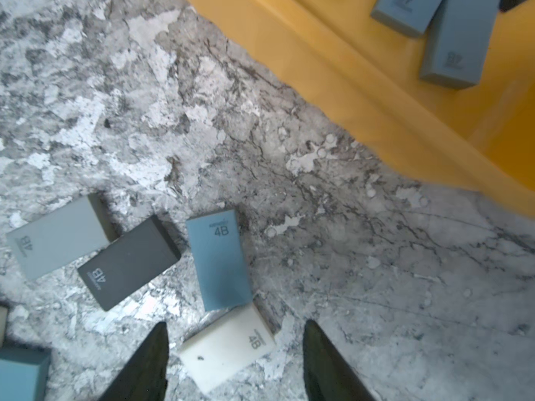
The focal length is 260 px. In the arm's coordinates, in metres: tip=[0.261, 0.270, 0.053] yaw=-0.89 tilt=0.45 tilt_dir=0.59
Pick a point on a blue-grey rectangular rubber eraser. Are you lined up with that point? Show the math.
Blue-grey rectangular rubber eraser: at (214, 239)
Where the gripper would land: (236, 300)
Error right in the image ≈ -0.011 m
Error up in the image ≈ 0.028 m
Image right, in the arm's axes = (cos(yaw), sin(yaw)) = (cos(-0.89), sin(-0.89)) = (0.629, -0.777)
Image up, in the arm's axes = (-sin(yaw), cos(yaw)) = (0.777, 0.629)
Move = error right × image right + error up × image up = -0.011 × (0.629, -0.777) + 0.028 × (0.777, 0.629) = (0.015, 0.026) m
Goal = tip + move = (0.261, 0.270) + (0.015, 0.026) = (0.276, 0.296) m
Distance to move = √(0.015² + 0.026²) = 0.030 m
Lined up (within 0.02 m)? 0.030 ≥ 0.02, so no
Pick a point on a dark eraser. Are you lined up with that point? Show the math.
Dark eraser: at (143, 252)
Where the gripper would land: (236, 300)
Error right in the image ≈ -0.046 m
Error up in the image ≈ 0.023 m
Image right, in the arm's axes = (cos(yaw), sin(yaw)) = (cos(-0.89), sin(-0.89)) = (0.629, -0.777)
Image up, in the arm's axes = (-sin(yaw), cos(yaw)) = (0.777, 0.629)
Move = error right × image right + error up × image up = -0.046 × (0.629, -0.777) + 0.023 × (0.777, 0.629) = (-0.011, 0.050) m
Goal = tip + move = (0.261, 0.270) + (-0.011, 0.050) = (0.250, 0.320) m
Distance to move = √((-0.011)² + 0.050²) = 0.051 m
Lined up (within 0.02 m)? 0.051 ≥ 0.02, so no
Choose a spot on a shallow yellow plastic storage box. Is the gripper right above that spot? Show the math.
Shallow yellow plastic storage box: at (515, 137)
Where the gripper would land: (236, 300)
Error right in the image ≈ 0.131 m
Error up in the image ≈ 0.075 m
Image right, in the arm's axes = (cos(yaw), sin(yaw)) = (cos(-0.89), sin(-0.89)) = (0.629, -0.777)
Image up, in the arm's axes = (-sin(yaw), cos(yaw)) = (0.777, 0.629)
Move = error right × image right + error up × image up = 0.131 × (0.629, -0.777) + 0.075 × (0.777, 0.629) = (0.141, -0.055) m
Goal = tip + move = (0.261, 0.270) + (0.141, -0.055) = (0.402, 0.215) m
Distance to move = √(0.141² + (-0.055)²) = 0.151 m
Lined up (within 0.02 m)? 0.151 ≥ 0.02, so no
